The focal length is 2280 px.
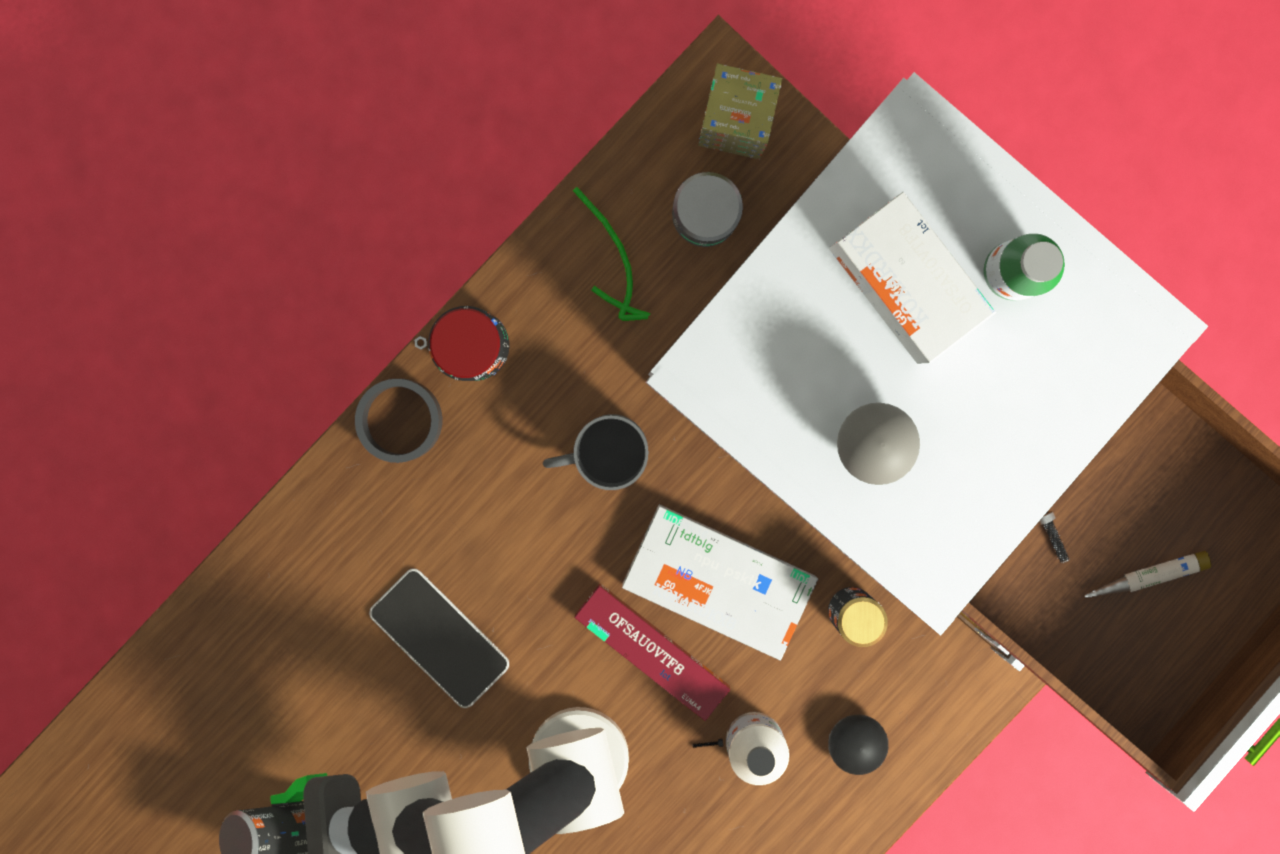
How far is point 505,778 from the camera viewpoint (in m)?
2.566

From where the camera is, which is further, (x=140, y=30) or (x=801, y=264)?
(x=140, y=30)

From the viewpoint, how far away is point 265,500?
2.560 meters

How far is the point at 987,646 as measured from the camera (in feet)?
8.409

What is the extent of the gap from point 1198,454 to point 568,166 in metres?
1.339

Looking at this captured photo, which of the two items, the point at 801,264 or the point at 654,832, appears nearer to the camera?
the point at 801,264

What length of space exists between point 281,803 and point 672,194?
0.795 meters

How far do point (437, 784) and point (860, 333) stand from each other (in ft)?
2.414

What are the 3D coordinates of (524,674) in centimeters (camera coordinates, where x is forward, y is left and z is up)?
(256.4, 13.0, -27.8)

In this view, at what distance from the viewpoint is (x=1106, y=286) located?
1873mm

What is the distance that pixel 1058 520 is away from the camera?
2.040 metres

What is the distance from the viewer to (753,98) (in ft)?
7.813

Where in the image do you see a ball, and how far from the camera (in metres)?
(878, 443), 1.809 metres

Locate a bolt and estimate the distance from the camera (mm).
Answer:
[1054,536], 2028 mm

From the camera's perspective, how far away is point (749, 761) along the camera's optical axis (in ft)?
7.932

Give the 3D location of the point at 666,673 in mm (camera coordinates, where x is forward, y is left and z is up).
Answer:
(2527, -29, -273)

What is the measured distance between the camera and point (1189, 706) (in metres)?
2.043

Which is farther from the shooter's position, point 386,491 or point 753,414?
point 386,491

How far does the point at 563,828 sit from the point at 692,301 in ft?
1.978
